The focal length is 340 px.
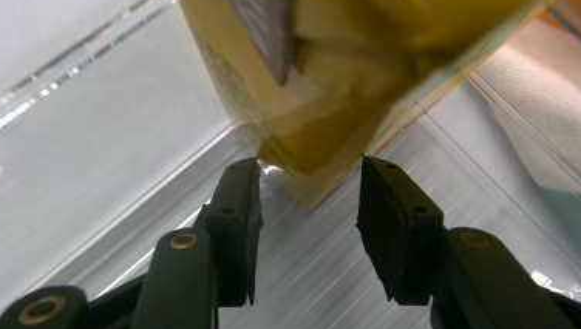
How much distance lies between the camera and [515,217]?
13.7 cm

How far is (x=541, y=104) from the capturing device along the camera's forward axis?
0.398 ft

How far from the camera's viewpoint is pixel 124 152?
5.05 inches

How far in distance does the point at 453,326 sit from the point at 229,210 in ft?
0.161

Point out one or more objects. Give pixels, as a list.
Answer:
- carton (353, 78)

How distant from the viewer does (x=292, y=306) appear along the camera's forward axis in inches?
4.74

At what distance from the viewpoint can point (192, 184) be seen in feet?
0.422

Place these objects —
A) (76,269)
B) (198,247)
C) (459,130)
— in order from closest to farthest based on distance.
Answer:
1. (198,247)
2. (76,269)
3. (459,130)

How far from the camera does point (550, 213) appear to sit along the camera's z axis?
133 millimetres

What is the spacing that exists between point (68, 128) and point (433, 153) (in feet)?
0.480

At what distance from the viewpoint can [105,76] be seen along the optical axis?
0.134 metres

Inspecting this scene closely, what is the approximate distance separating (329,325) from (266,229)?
4.1cm

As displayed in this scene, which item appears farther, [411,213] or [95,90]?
[95,90]

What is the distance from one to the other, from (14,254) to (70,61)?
78 mm

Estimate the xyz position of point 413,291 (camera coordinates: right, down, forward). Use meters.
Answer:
(0.027, 0.028, 0.075)

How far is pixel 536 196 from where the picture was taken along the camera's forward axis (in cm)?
13.5

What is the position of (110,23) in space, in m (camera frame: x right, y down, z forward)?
(-0.076, -0.060, 0.139)

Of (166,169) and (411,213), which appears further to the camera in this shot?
(166,169)
